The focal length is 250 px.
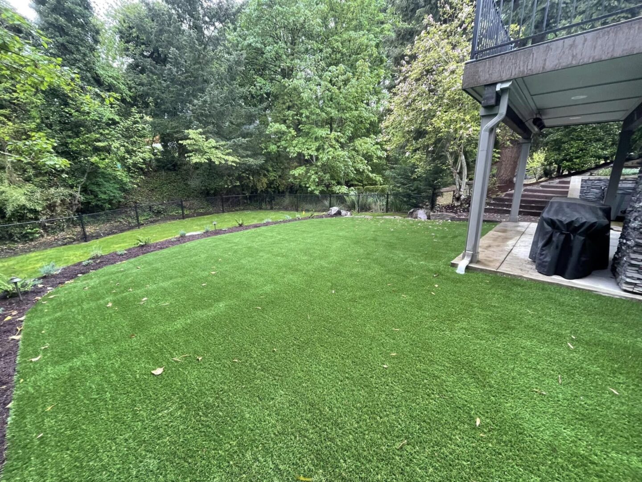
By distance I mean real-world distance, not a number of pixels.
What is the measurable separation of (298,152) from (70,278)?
10.3 meters

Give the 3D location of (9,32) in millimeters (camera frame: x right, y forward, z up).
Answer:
(-3899, 3182, 2601)

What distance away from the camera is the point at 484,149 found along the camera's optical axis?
333cm

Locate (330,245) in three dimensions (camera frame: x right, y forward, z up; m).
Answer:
(0.22, 5.71, -0.10)

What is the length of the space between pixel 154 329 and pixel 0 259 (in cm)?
696

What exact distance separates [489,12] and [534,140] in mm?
9178

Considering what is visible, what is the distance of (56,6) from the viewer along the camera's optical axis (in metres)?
9.20

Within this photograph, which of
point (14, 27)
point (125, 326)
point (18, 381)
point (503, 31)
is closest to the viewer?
point (18, 381)

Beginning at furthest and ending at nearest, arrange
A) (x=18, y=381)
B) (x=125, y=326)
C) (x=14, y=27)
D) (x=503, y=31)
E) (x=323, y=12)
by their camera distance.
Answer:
(x=323, y=12) → (x=14, y=27) → (x=503, y=31) → (x=125, y=326) → (x=18, y=381)

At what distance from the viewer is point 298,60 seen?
11836 mm

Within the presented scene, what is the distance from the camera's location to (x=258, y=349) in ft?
7.75

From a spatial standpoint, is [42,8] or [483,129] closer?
[483,129]

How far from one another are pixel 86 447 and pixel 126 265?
4.30 m

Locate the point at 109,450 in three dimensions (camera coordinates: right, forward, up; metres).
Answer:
(-1.27, 1.52, -1.25)

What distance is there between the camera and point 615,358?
2.06 metres

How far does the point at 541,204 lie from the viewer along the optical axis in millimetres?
8484

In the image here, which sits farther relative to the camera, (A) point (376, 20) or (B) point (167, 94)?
(A) point (376, 20)

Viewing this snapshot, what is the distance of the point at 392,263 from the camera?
14.4ft

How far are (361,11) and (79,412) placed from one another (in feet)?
60.4

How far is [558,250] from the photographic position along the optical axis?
3.34m

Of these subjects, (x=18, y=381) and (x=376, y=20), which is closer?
(x=18, y=381)

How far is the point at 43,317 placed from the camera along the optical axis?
3148 millimetres

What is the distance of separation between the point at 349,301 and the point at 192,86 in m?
12.7
